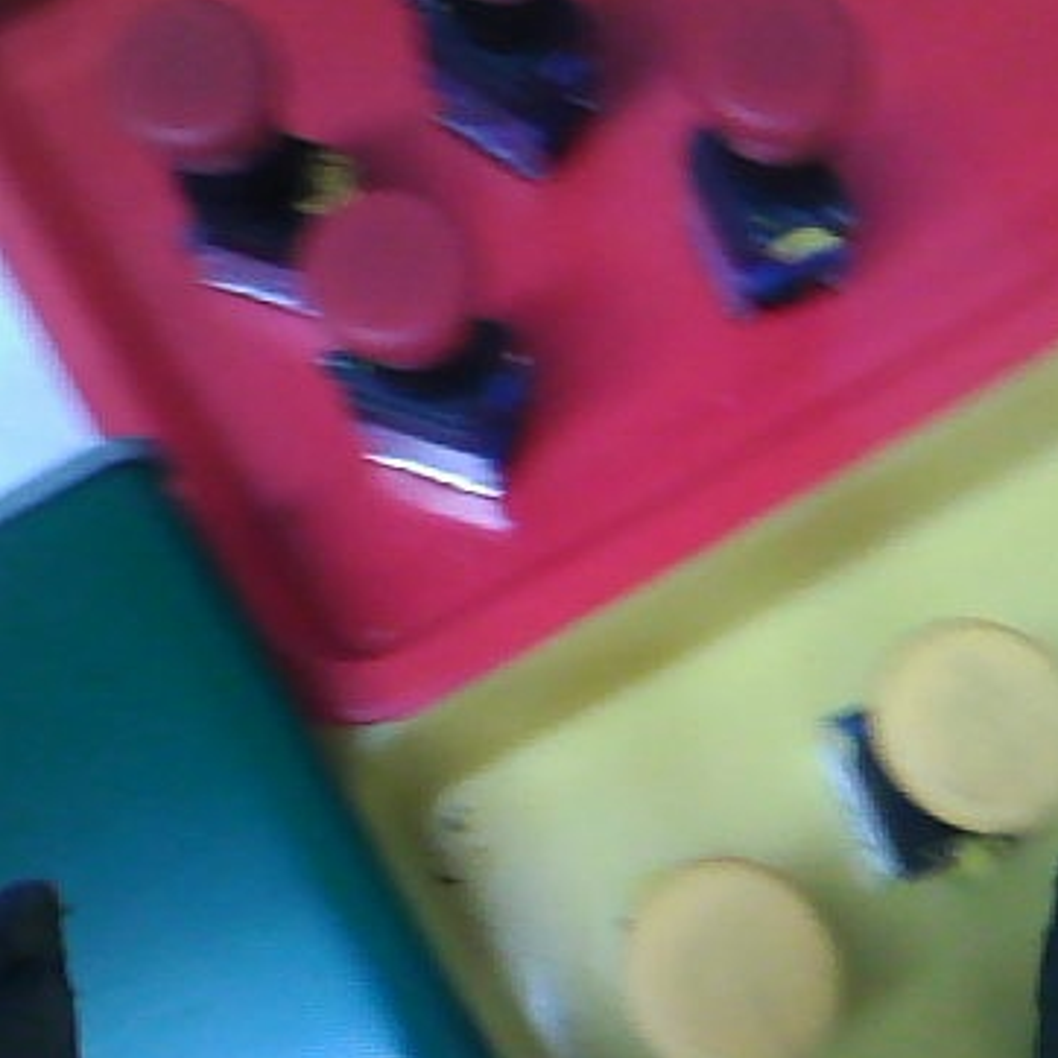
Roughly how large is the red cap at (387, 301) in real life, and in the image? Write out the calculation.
True size ≈ 3.5 cm
Opposite edges: (387, 194), (387, 363)
Apparent size = 363 − 194 = 169 px
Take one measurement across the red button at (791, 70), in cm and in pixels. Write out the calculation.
True size ≈ 3.5 cm
Opposite edges: (688, 70), (860, 70)
Apparent size = 860 − 688 = 172 px
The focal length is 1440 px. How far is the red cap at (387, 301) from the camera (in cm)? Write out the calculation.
Distance from the camera = focal length × true size ÷ apparent size = 1440 × 3.5 ÷ 169 = 29.8 cm
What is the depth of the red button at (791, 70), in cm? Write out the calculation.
Distance from the camera = focal length × true size ÷ apparent size = 1440 × 3.5 ÷ 172 = 29.3 cm
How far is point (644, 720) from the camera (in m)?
0.34
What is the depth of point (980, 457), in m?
0.34
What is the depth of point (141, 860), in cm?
26.4
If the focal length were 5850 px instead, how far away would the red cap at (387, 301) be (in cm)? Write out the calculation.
Distance from the camera = focal length × true size ÷ apparent size = 5850 × 3.5 ÷ 169 = 121.2 cm
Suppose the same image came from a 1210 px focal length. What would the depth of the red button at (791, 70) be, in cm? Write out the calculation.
Distance from the camera = focal length × true size ÷ apparent size = 1210 × 3.5 ÷ 172 = 24.6 cm
